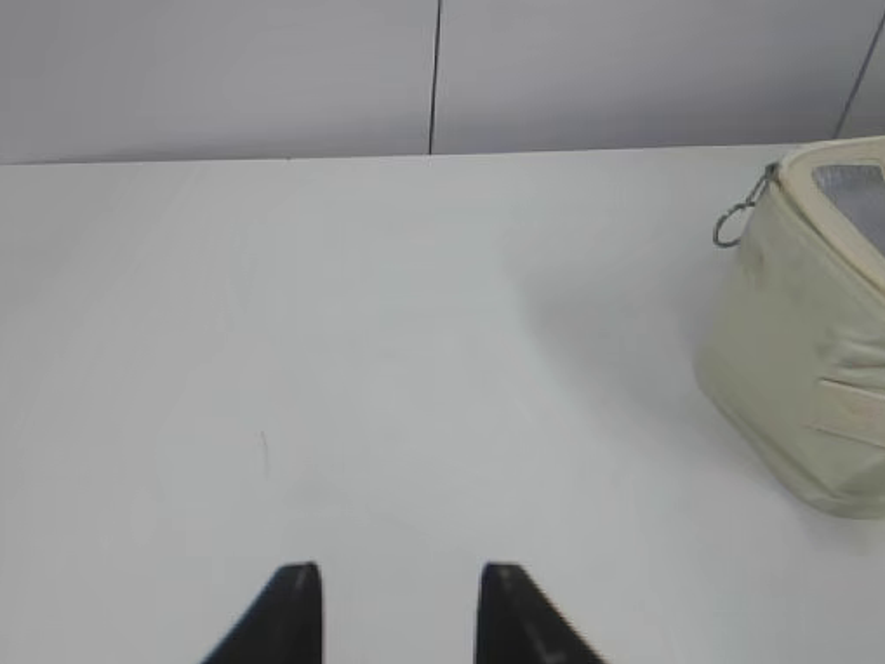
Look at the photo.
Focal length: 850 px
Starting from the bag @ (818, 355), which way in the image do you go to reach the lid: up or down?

Up

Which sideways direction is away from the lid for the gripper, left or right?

Left

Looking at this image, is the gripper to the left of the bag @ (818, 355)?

Yes

